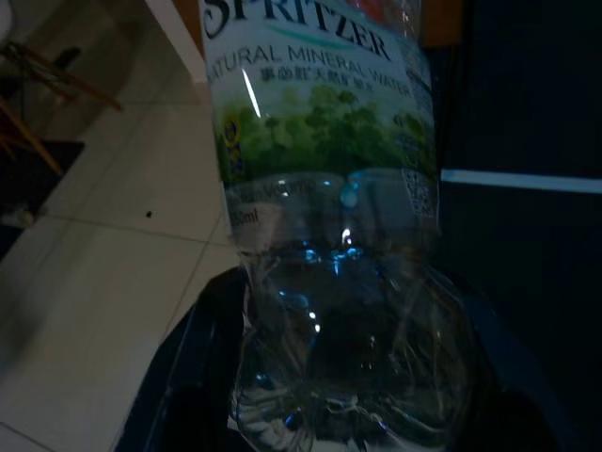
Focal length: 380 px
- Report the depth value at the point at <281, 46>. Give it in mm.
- 71mm, roughly.
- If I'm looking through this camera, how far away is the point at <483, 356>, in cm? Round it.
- That's 7cm.
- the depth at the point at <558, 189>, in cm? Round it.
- Approximately 86cm.
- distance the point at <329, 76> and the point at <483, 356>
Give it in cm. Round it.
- Somewhere around 6cm.
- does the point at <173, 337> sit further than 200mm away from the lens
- nope
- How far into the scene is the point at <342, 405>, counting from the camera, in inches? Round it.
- It's roughly 3in from the lens.
